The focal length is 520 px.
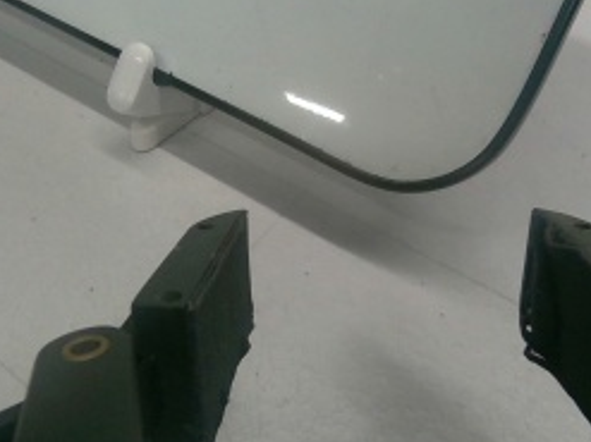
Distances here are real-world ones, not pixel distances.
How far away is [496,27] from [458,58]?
0.038 feet

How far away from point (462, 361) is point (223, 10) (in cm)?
12.4

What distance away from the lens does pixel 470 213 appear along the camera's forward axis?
0.17 metres

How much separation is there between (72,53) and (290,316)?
155mm

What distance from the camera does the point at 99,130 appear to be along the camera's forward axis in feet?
0.65

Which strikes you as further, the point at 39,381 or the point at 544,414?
the point at 544,414

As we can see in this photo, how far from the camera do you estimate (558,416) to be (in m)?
0.13

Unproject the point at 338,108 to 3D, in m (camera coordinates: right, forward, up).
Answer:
(0.012, 0.145, 0.031)

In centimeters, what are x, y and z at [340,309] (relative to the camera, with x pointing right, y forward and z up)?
(1.3, 14.9, -2.5)

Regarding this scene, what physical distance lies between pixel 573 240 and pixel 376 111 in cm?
7.2

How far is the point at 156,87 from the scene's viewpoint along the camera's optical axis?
17.2cm

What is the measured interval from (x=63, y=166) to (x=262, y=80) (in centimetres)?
7.9

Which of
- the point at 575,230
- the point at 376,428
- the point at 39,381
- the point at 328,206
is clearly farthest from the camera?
the point at 328,206

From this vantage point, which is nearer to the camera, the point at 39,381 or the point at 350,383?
the point at 39,381

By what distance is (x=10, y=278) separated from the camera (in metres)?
0.16

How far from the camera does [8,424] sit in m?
0.07

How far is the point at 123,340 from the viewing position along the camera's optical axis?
7.0 centimetres

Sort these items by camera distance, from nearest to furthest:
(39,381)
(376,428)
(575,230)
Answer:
(39,381)
(575,230)
(376,428)

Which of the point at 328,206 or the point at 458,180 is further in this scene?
the point at 328,206

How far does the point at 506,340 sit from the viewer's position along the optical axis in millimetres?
141

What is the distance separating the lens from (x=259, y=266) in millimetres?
159

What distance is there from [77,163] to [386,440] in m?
0.14

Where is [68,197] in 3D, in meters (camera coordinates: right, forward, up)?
(-0.074, 0.177, 0.008)
